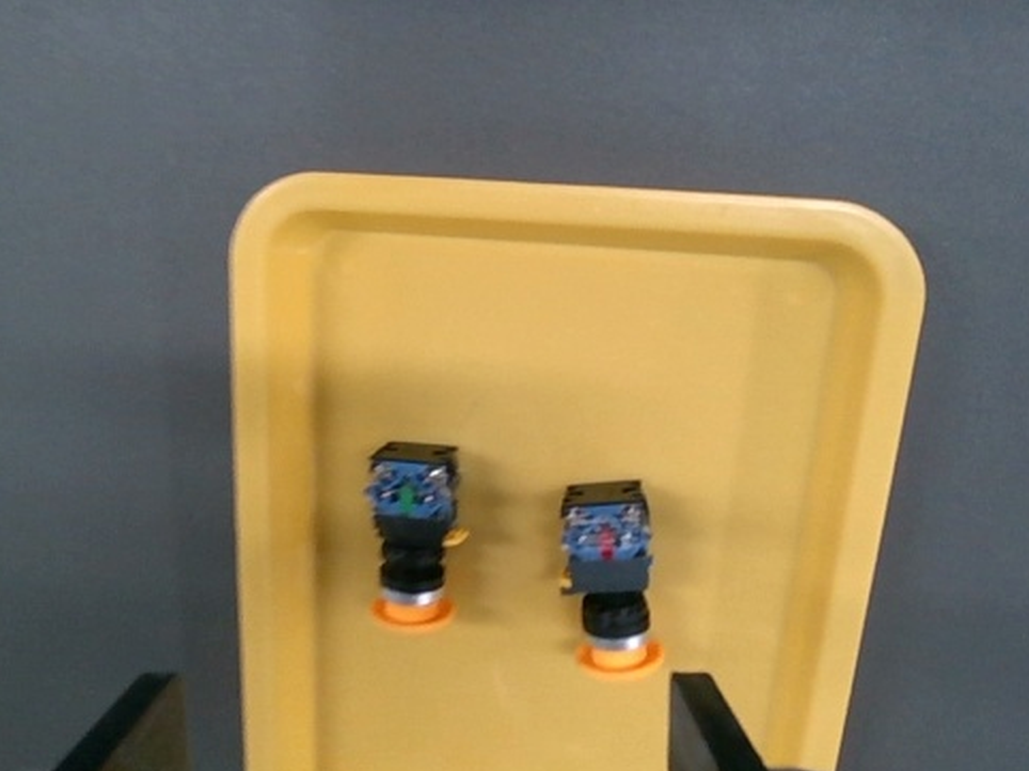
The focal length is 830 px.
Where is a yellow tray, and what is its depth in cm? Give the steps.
Location: (699, 344)
Edge pixels: (237, 533), (873, 568)
Size in pixels = sqrt((873 - 237)^2 + (568 - 533)^2) = 637 px
True size ≈ 26.6 cm
Depth = focal length * true size / size in pixels = 830 * 26.6 / 637 = 34.7 cm
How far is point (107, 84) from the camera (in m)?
0.364
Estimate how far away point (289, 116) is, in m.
0.352
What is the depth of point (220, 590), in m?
0.415
